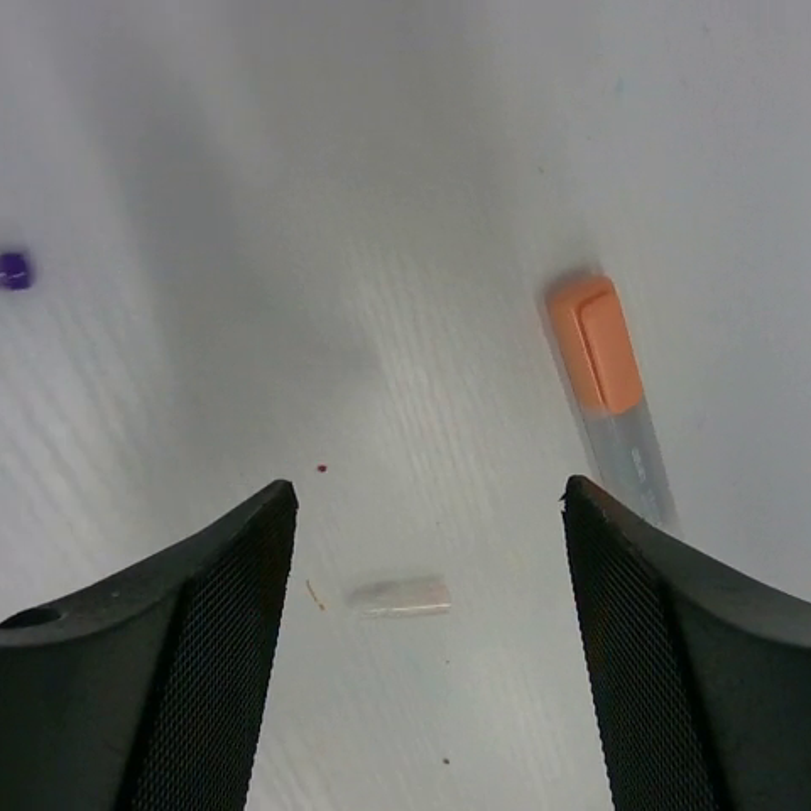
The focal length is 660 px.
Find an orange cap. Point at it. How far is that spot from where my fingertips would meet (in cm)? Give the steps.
Where the fingertips would meet: at (424, 491), depth ≈ 14.9 cm
Orange cap: at (585, 308), depth ≈ 21.3 cm
Ahead = object depth - fingertip depth = 21.3 - 14.9 = 6.4 cm
Right of the fingertips ≈ 5.1 cm
Down from the fingertips ≈ -5.1 cm
Straight-line distance = sqrt(ahead^2 + right^2 + down^2) = sqrt(6.4^2 + 5.1^2 + (-5.1)^2) = 9.6 cm
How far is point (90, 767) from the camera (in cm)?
6.5
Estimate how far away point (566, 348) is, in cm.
22.4
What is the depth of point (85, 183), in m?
0.169
